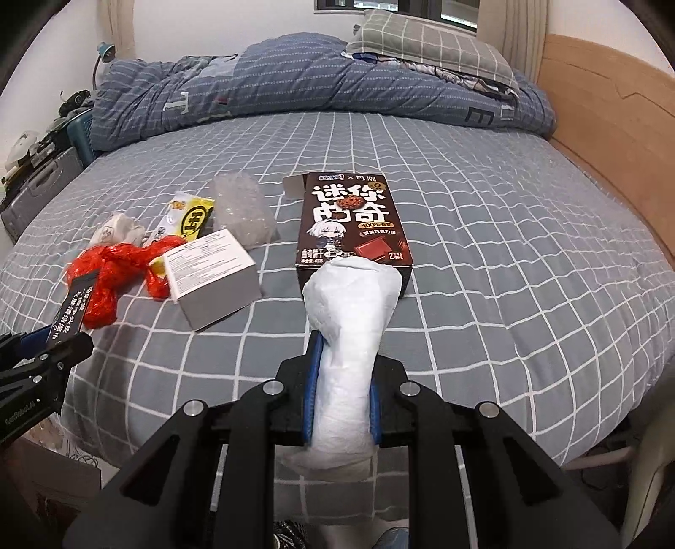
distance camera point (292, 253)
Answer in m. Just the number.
0.261
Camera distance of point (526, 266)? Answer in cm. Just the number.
25.6
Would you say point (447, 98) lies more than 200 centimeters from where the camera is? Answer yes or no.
No.
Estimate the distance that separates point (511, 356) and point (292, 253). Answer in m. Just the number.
0.232
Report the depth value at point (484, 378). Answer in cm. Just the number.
16.8
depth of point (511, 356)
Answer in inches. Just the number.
7.3
